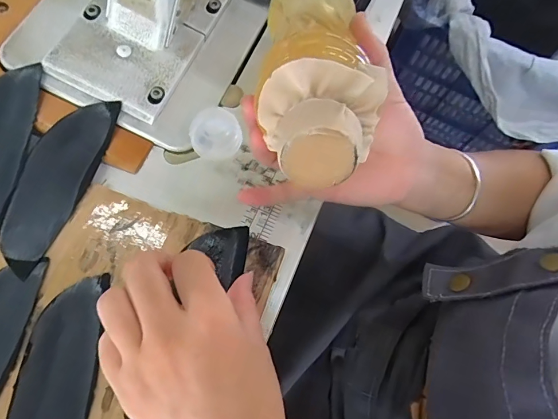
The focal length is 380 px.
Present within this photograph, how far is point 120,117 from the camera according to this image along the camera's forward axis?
312 mm

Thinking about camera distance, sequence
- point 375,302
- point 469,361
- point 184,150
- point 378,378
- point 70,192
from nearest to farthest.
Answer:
point 469,361, point 70,192, point 184,150, point 378,378, point 375,302

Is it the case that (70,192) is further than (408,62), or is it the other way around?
(408,62)

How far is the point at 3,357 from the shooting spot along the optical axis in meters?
0.247

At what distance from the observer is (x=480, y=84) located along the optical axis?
653mm

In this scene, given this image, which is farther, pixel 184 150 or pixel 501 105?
pixel 501 105

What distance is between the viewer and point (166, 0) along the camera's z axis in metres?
0.290

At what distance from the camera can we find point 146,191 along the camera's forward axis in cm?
30.3

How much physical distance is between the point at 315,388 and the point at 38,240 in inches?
12.25

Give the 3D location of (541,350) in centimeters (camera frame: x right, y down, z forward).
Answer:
(13.7, 7.4, 20.6)

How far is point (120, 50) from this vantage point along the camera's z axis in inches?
12.55

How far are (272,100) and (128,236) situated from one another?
0.542 ft

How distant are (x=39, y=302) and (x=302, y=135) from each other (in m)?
0.223

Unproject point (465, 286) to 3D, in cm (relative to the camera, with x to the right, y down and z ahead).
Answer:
(13.7, 5.7, 28.5)

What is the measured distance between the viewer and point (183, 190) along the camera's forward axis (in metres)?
0.308

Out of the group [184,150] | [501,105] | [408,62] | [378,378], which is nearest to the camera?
[184,150]

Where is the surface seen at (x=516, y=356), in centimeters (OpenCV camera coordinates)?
(13.2, 8.2, 21.9)

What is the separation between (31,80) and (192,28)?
0.468ft

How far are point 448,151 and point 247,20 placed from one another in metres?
0.226

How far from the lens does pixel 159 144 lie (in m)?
0.319

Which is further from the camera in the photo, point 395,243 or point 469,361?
point 395,243

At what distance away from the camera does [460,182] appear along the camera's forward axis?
29.3cm
